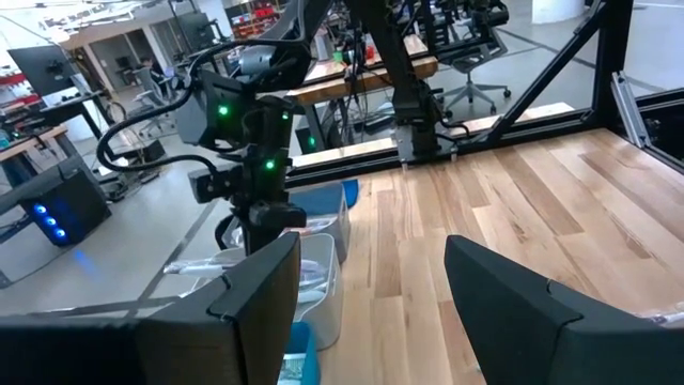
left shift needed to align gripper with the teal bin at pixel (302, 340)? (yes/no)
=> yes
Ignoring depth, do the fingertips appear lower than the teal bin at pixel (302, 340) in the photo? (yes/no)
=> no
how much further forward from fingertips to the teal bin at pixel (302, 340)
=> 8 inches
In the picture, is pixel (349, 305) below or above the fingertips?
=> below
